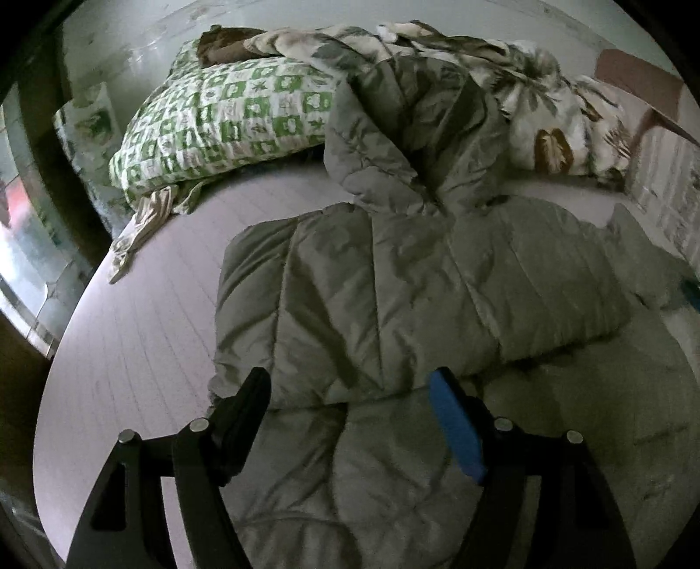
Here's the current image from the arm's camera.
Give me the range from the camera to the green checked pillow located at <219, 123>. [m]
0.330
Where in the image can you see the hood?
<407, 140>
Is it point <260, 254> or the olive quilted hooded coat located at <393, 307> that's closer to the camera?
olive quilted hooded coat located at <393, 307>
Which one is more in the foreground, the pale sheet located at <131, 332> or point <193, 192>?
pale sheet located at <131, 332>
